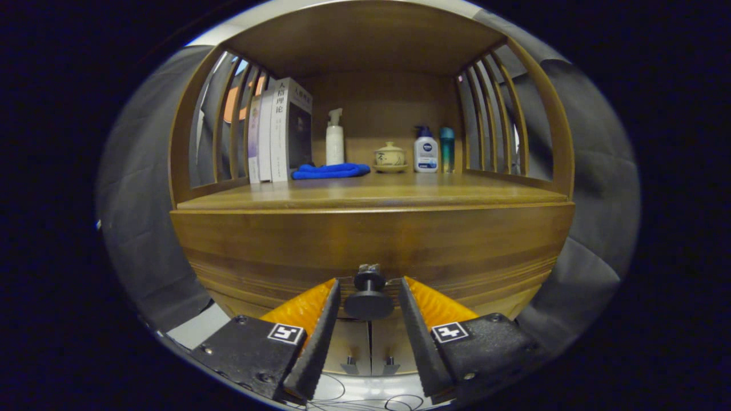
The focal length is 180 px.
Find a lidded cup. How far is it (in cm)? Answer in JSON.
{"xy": [390, 155], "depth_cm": 39.4}
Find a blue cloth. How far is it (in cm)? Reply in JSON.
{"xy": [331, 170], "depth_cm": 34.6}
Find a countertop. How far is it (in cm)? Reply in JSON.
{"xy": [371, 194], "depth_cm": 15.4}
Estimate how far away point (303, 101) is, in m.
0.35
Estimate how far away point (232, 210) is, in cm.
13.8
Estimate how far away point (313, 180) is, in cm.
30.7
